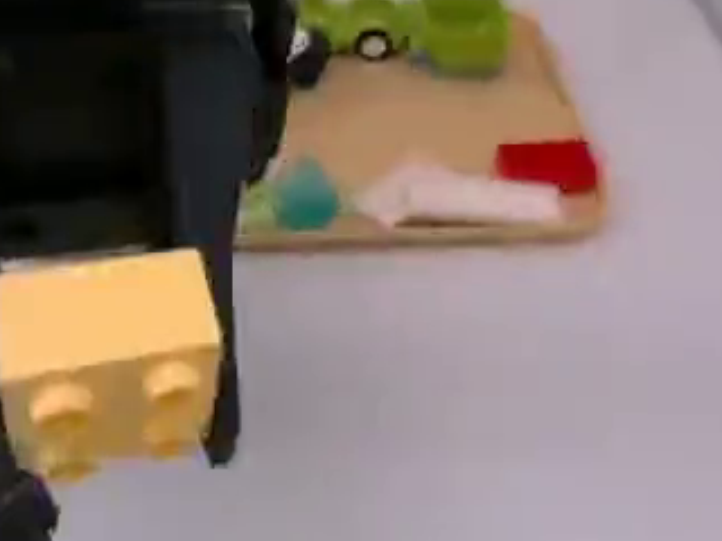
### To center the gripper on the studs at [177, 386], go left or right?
Relative to my fingers, the studs at [177, 386] is on my left.

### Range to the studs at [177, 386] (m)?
The studs at [177, 386] lies at roughly 0.127 metres from the camera.

